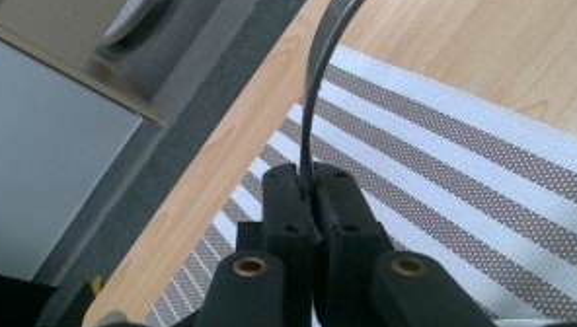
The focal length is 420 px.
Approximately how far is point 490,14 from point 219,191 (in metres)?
0.20

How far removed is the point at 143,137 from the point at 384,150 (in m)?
1.31

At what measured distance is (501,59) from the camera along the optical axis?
0.22 m

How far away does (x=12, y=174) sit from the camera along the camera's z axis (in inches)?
47.52

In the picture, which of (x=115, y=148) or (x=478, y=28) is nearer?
(x=478, y=28)

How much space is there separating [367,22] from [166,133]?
4.004ft

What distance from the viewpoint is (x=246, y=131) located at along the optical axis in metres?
0.31

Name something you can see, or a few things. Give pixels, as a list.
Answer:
- thin grey metal utensil handle (334, 30)

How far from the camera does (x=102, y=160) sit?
1377 mm

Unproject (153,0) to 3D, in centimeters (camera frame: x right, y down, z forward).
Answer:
(-54.5, -65.2, 167.3)

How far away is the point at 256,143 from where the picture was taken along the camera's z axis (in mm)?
299

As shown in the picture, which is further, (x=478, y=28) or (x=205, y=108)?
(x=205, y=108)

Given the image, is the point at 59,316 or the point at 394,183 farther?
the point at 59,316

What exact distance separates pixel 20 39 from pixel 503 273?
126.7cm

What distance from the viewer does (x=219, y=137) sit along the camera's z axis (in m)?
0.32

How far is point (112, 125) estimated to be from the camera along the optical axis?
1.34m

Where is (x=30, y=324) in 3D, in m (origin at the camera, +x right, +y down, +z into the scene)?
(-0.757, 0.471, 1.171)

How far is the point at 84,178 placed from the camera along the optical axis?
1364 millimetres
